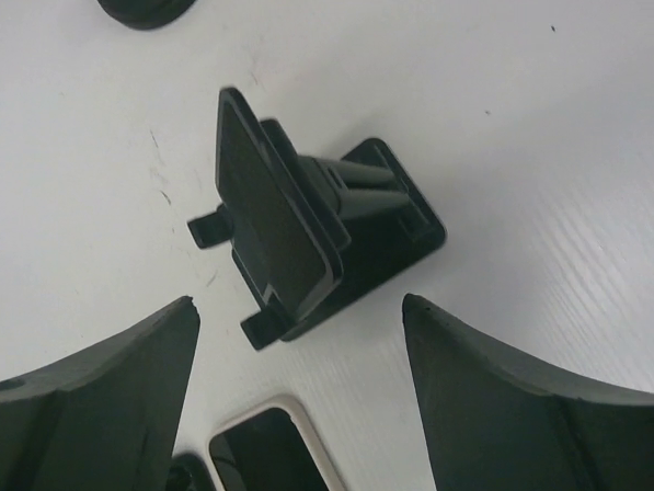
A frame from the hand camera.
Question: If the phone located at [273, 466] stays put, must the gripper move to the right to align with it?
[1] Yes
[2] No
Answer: 2

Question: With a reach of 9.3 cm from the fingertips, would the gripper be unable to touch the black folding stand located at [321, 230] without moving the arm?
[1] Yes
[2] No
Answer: 2

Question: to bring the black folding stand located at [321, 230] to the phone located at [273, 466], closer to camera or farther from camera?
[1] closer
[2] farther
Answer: 2

